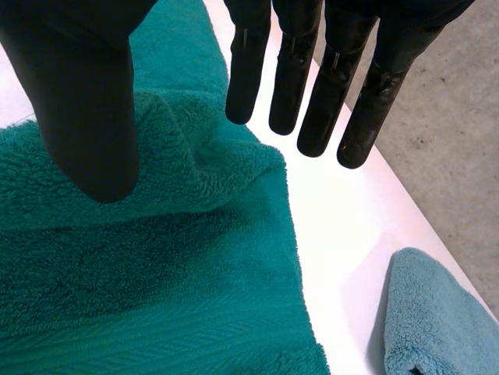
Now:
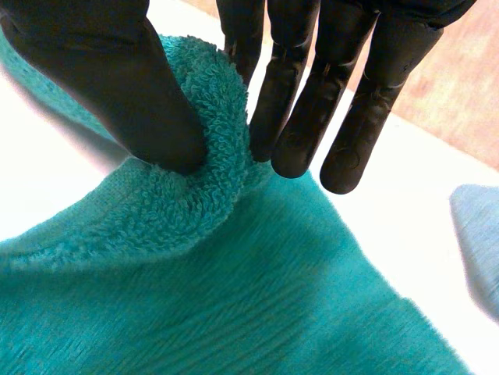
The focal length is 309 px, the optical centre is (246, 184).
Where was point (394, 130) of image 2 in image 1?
[376, 172]
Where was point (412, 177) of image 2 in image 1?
[370, 227]
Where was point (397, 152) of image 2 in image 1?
[368, 197]
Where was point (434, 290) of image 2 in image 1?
[341, 338]
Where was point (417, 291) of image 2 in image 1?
[327, 335]
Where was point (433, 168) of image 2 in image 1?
[392, 223]
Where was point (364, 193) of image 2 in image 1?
[323, 229]
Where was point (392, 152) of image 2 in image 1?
[364, 196]
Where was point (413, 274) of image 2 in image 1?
[331, 319]
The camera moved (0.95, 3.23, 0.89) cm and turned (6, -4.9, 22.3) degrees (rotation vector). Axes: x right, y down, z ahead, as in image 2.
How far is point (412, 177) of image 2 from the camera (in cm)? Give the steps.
In image 1: (370, 227)
Lens distortion: small
Without the rotation = (370, 227) rotated by (-6, 4.9, -22.3) degrees = (417, 203)
Parallax in y = 203 − 177 = 26 px
Pixels from centre = 203 − 184 = 19 px
Depth = (focal length × move down − pixels from centre × move ahead) ÷ parallax = (309 × 3.23 − 19 × 0.89) ÷ 26 = (998.07 − 16.91) ÷ 26 = 981.16 ÷ 26 = 37.7 cm
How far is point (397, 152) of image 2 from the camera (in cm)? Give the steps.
In image 1: (368, 197)
Lens distortion: small
Without the rotation = (368, 197) rotated by (-6, 4.9, -22.3) degrees = (401, 175)
Parallax in y = 175 − 152 = 23 px
Pixels from centre = 175 − 184 = -9 px
Depth = (focal length × move down − pixels from centre × move ahead) ÷ parallax = (309 × 3.23 − (-9) × 0.89) ÷ 23 = (998.07 − (-8.01)) ÷ 23 = 1006.08 ÷ 23 = 43.7 cm
